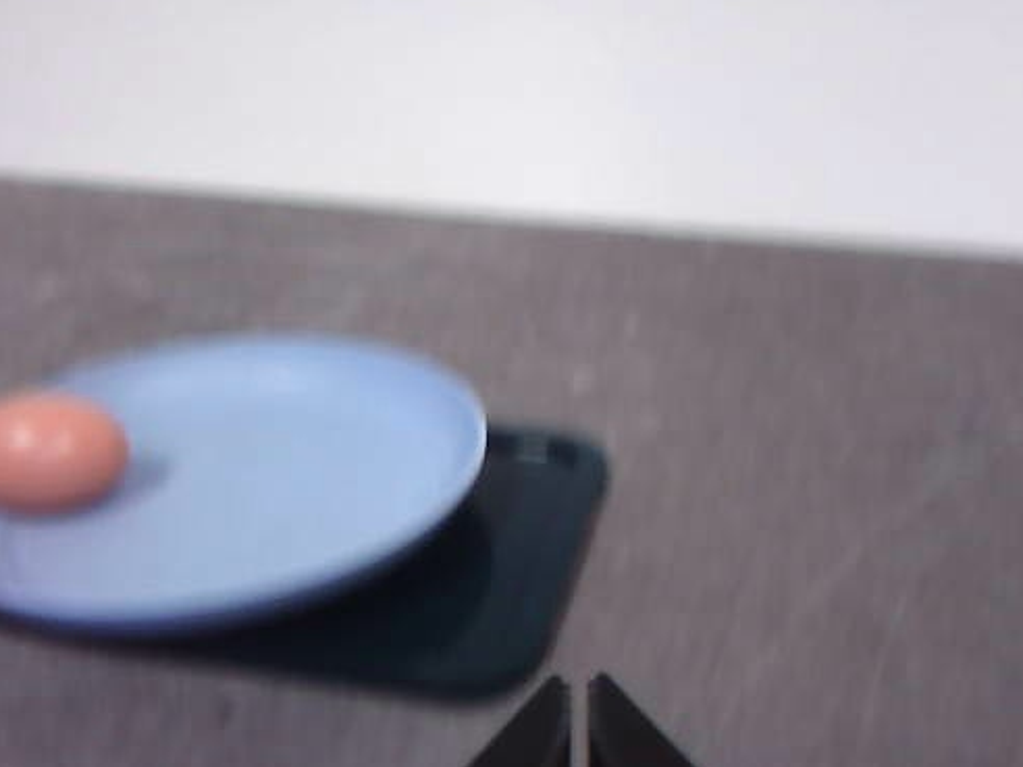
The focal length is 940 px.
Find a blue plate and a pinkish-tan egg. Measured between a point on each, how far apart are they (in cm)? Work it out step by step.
Blue plate: at (296, 458), depth ≈ 38.6 cm
Pinkish-tan egg: at (38, 450), depth ≈ 33.0 cm
Difference across the image ≈ 7.3 cm
Depth difference = 38.6 − 33.0 = 5.6 cm
Total distance = √(difference across the image² + depth difference²) = √(7.3² + 5.6²) = 9.2 cm
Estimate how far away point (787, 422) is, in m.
0.447
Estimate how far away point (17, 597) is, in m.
0.271
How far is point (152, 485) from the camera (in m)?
0.366
